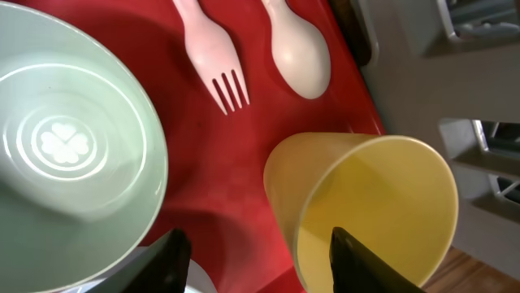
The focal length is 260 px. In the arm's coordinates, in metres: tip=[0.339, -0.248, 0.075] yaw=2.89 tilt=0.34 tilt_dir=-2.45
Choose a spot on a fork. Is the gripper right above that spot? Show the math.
Fork: at (213, 49)
Going straight down, the gripper lands at: (233, 177)
Gap right in the image ≈ -0.013 m
Gap up in the image ≈ 0.077 m
Image right, in the arm's axes = (cos(yaw), sin(yaw)) = (cos(2.89), sin(2.89)) = (-0.969, 0.249)
Image up, in the arm's axes = (-sin(yaw), cos(yaw)) = (-0.249, -0.969)
Move = gap right · image right + gap up · image up = -0.013 · (-0.969, 0.249) + 0.077 · (-0.249, -0.969) = (-0.007, -0.078) m
Goal = tip + move = (0.339, -0.248) + (-0.007, -0.078) = (0.332, -0.326) m
Length of the move = √((-0.007)² + (-0.078)²) = 0.078 m
Lined up (within 0.02 m)? 0.078 ≥ 0.02, so no
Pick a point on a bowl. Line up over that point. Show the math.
Bowl: at (74, 155)
Going straight down, the gripper lands at: (233, 177)
Gap right in the image ≈ -0.090 m
Gap up in the image ≈ 0.018 m
Image right, in the arm's axes = (cos(yaw), sin(yaw)) = (cos(2.89), sin(2.89)) = (-0.969, 0.249)
Image up, in the arm's axes = (-sin(yaw), cos(yaw)) = (-0.249, -0.969)
Move = gap right · image right + gap up · image up = -0.090 · (-0.969, 0.249) + 0.018 · (-0.249, -0.969) = (0.083, -0.040) m
Goal = tip + move = (0.339, -0.248) + (0.083, -0.040) = (0.422, -0.288) m
Length of the move = √(0.083² + (-0.040)²) = 0.092 m
Lined up before the move (within 0.02 m)? 0.092 ≥ 0.02, so no
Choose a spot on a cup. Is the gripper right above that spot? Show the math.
Cup: at (366, 204)
Going straight down, the gripper lands at: (233, 177)
Gap right in the image ≈ 0.071 m
Gap up in the image ≈ -0.008 m
Image right, in the arm's axes = (cos(yaw), sin(yaw)) = (cos(2.89), sin(2.89)) = (-0.969, 0.249)
Image up, in the arm's axes = (-sin(yaw), cos(yaw)) = (-0.249, -0.969)
Move = gap right · image right + gap up · image up = 0.071 · (-0.969, 0.249) + (-0.008) · (-0.249, -0.969) = (-0.067, 0.025) m
Goal = tip + move = (0.339, -0.248) + (-0.067, 0.025) = (0.272, -0.223) m
Length of the move = √((-0.067)² + 0.025²) = 0.072 m
Lined up (within 0.02 m)? 0.072 ≥ 0.02, so no
